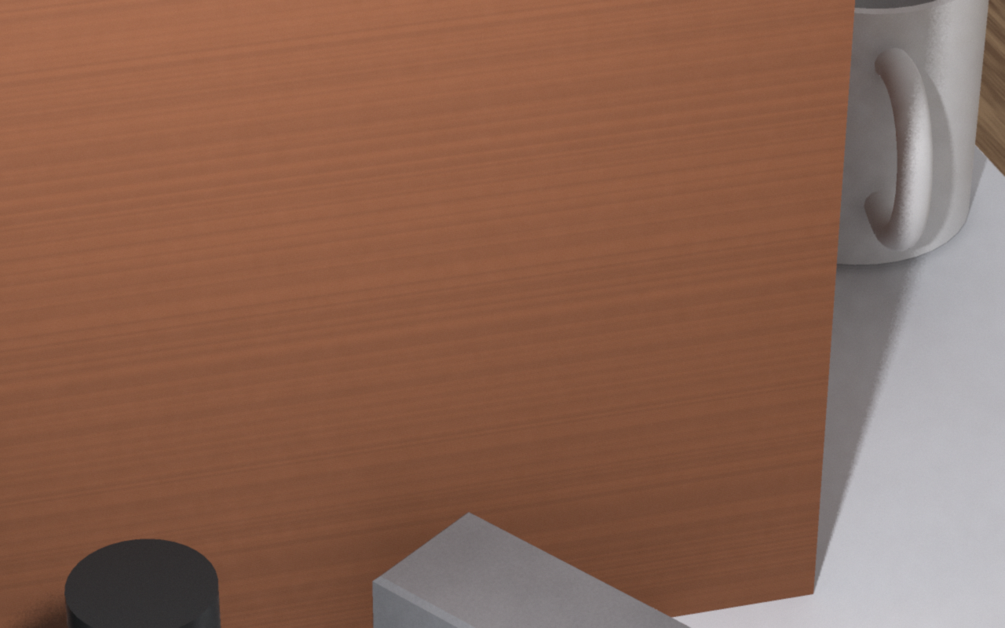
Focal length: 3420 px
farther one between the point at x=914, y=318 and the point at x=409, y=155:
point at x=914, y=318
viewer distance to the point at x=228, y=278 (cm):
78
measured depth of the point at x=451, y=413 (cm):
81
